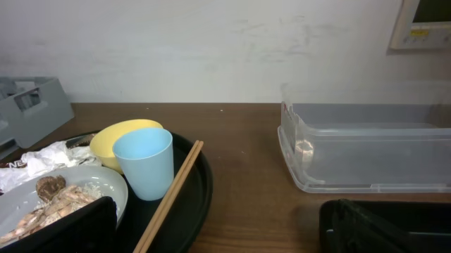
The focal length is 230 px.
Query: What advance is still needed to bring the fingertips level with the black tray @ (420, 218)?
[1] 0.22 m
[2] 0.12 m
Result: [2] 0.12 m
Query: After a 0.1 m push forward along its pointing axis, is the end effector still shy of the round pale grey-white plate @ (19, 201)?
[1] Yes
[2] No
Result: [1] Yes
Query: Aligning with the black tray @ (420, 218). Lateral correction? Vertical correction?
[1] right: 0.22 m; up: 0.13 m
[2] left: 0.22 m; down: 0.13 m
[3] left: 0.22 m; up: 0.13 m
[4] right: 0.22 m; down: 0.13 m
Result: [4] right: 0.22 m; down: 0.13 m
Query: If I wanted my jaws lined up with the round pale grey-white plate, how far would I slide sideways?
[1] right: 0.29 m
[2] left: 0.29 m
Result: [2] left: 0.29 m
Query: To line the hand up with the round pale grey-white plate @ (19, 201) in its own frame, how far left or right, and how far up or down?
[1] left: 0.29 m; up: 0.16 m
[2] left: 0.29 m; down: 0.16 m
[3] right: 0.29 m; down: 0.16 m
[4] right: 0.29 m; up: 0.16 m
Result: [2] left: 0.29 m; down: 0.16 m
